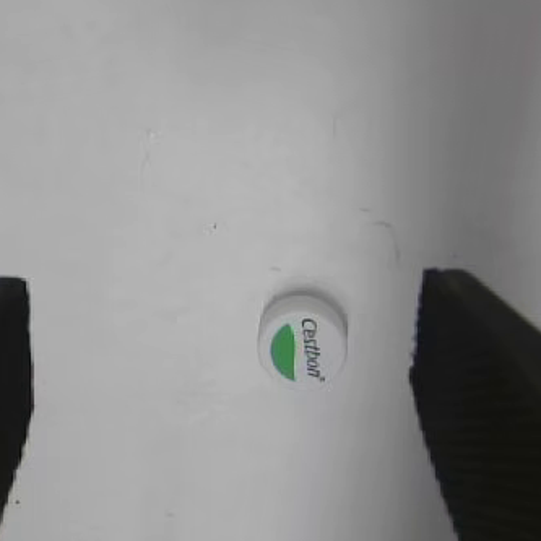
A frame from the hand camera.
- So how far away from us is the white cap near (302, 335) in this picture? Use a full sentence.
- Looking through the camera, the white cap near (302, 335) is about 0.280 m away.
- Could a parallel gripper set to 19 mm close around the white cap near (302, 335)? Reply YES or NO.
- NO
